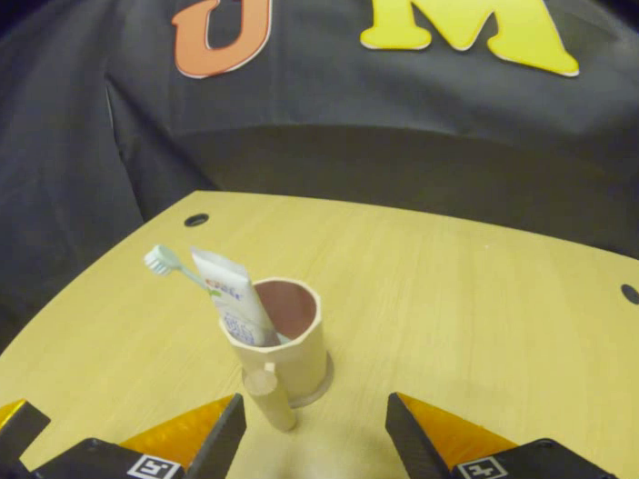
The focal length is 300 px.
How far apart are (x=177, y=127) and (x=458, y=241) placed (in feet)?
2.176

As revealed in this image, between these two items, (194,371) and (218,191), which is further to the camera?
(218,191)

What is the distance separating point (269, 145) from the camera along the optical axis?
0.559m

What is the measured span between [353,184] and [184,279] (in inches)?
14.20

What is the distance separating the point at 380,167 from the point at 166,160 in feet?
1.727

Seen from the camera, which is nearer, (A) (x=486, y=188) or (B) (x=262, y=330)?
(B) (x=262, y=330)

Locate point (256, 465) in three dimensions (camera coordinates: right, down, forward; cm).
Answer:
(-5.5, 21.5, 17.1)

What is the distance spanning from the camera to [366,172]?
527 mm

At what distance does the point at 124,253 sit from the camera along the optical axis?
1.669 feet

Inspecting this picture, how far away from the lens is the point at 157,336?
31.0cm

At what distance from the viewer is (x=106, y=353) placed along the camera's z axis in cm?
28.3

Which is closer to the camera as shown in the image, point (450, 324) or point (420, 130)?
point (450, 324)

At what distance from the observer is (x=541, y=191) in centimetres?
39.1

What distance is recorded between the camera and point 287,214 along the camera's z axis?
58.4cm

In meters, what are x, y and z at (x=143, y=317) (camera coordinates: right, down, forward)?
(-0.248, 0.116, 0.341)

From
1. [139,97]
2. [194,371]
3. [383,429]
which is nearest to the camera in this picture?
[383,429]

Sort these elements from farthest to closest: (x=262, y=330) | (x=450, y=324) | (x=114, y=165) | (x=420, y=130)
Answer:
(x=114, y=165) → (x=420, y=130) → (x=450, y=324) → (x=262, y=330)

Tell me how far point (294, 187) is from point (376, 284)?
12.92 inches

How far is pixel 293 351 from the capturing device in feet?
0.588

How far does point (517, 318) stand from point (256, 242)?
422 millimetres

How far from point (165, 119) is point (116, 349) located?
1.943 ft

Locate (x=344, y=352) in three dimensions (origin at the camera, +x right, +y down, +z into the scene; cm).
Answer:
(2.6, 13.3, 28.4)

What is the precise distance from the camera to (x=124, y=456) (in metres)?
0.051
